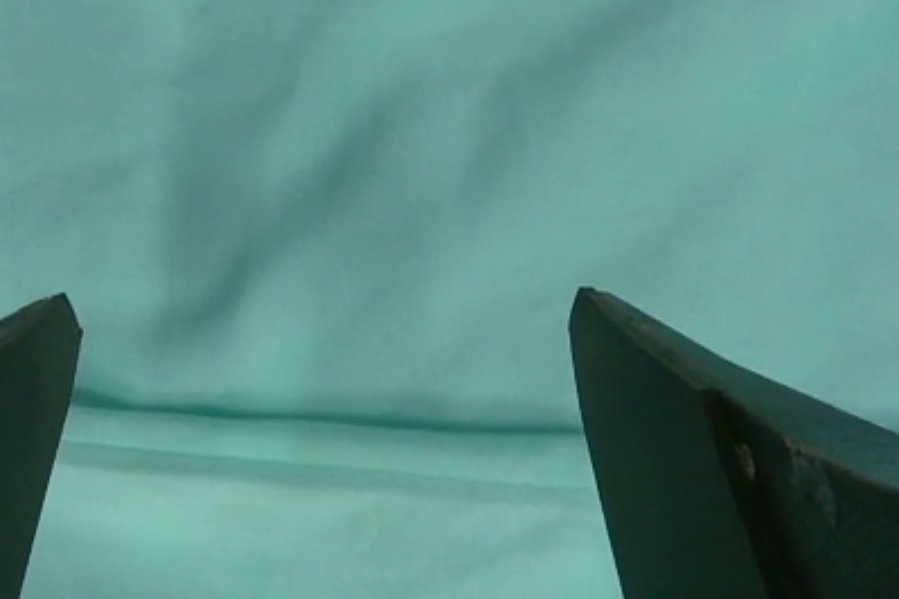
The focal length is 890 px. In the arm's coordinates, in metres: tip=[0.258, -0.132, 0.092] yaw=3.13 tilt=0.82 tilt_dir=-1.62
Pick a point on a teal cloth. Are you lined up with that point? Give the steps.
Teal cloth: at (390, 3)
Spot straight below the gripper: (311, 261)
Offset right in the picture ≈ 0.020 m
Offset up in the picture ≈ 0.066 m
Picture right, in the arm's axes = (cos(yaw), sin(yaw)) = (cos(3.13), sin(3.13)) = (-1.000, 0.012)
Picture up, in the arm's axes = (-sin(yaw), cos(yaw)) = (-0.012, -1.000)
Move = offset right · picture right + offset up · picture up = 0.020 · (-1.000, 0.012) + 0.066 · (-0.012, -1.000) = (-0.021, -0.066) m
Goal = tip + move = (0.258, -0.132) + (-0.021, -0.066) = (0.237, -0.198) m
Length of the move = √((-0.021)² + (-0.066)²) = 0.069 m
Lined up (within 0.02 m)? 0.069 ≥ 0.02, so no
